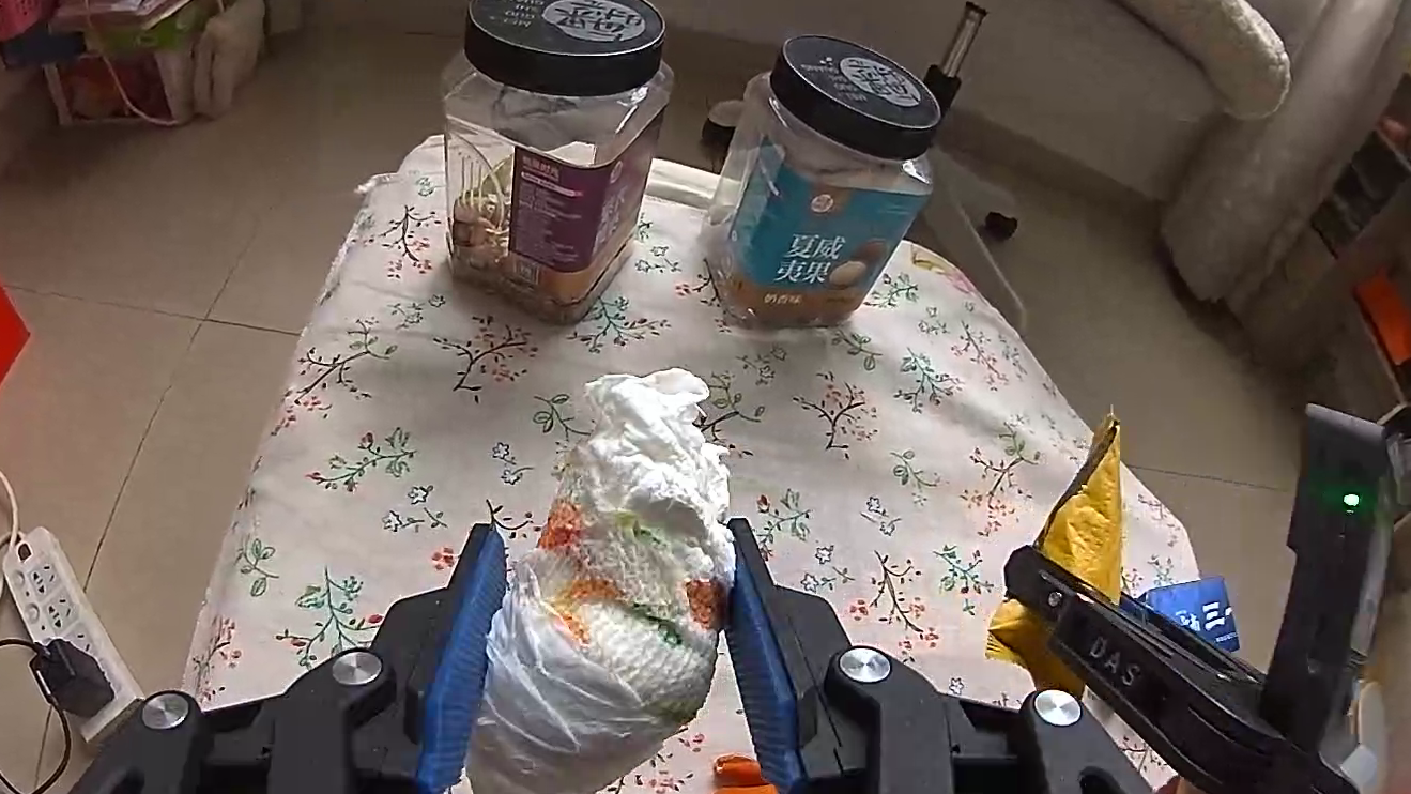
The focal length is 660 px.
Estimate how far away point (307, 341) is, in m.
0.351
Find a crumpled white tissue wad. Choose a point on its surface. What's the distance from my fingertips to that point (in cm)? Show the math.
Where the fingertips would meet: at (609, 553), depth ≈ 13.1 cm
Crumpled white tissue wad: at (625, 594), depth ≈ 10.2 cm
Forward = object depth − fingertip depth = 10.2 − 13.1 = -2.9 cm
Right of the fingertips ≈ 0.3 cm
Down from the fingertips ≈ -0.1 cm
Straight-line distance = √(forward² + right² + down²) = √((-2.9)² + 0.3² + (-0.1)²) = 2.9 cm
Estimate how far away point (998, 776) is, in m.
0.060
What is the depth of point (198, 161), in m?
0.818
